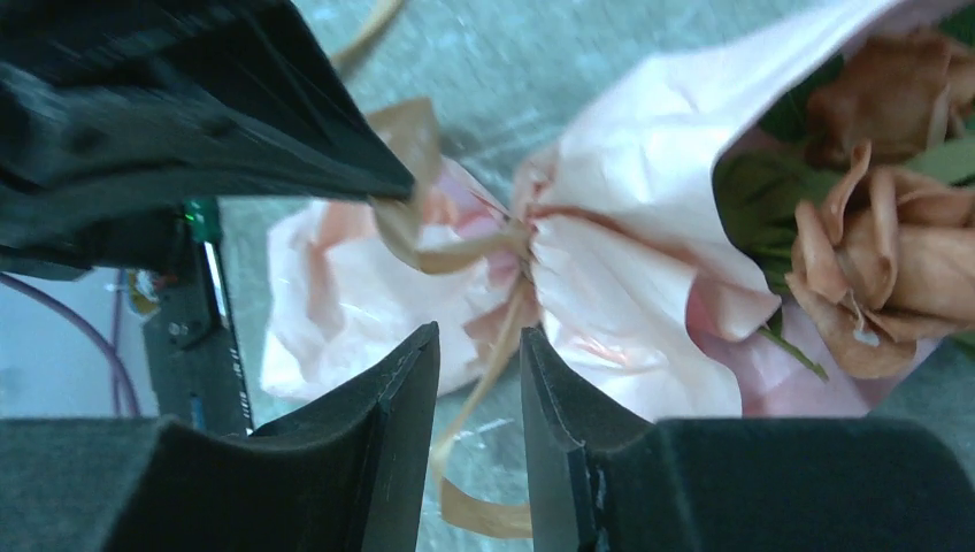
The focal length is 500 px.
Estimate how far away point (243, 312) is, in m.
0.40
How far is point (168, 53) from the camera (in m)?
0.12
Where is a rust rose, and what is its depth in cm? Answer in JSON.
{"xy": [882, 276], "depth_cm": 12.2}
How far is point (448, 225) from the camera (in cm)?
23.4
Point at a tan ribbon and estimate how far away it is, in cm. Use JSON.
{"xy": [404, 123], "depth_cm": 22.1}
